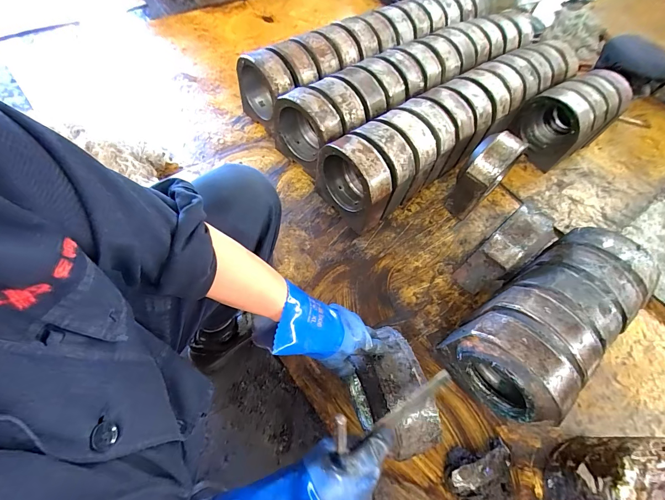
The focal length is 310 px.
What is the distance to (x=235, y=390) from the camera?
27.65 inches

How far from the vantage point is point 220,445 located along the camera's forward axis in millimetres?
648

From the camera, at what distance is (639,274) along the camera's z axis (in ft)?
2.264

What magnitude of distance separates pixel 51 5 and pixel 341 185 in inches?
62.79

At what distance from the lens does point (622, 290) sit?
2.174 feet

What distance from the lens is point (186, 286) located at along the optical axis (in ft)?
1.134

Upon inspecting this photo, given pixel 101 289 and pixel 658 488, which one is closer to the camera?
pixel 101 289

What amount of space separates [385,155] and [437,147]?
0.169m

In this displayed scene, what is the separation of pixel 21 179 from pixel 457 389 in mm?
830

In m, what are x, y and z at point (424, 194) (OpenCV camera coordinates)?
(0.305, -0.182, 1.032)

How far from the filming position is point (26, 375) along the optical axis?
190mm

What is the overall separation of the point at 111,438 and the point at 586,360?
75.8 centimetres

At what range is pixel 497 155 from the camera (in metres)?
0.830

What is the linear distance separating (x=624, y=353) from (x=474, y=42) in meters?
1.040

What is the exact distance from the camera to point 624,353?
82.7 centimetres

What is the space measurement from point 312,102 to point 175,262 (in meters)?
0.661

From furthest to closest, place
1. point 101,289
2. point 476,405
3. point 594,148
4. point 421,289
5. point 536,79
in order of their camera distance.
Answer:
point 594,148 > point 536,79 > point 421,289 > point 476,405 > point 101,289

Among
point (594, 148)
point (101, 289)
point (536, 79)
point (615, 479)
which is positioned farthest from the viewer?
point (594, 148)

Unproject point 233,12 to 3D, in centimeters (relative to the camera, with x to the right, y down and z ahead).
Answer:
(-40.7, -98.0, 128.6)

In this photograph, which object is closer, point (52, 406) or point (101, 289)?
point (52, 406)

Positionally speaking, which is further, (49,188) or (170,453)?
(170,453)

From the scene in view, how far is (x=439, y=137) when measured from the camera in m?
0.862

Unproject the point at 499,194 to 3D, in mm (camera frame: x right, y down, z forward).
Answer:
(557, -184, 1041)
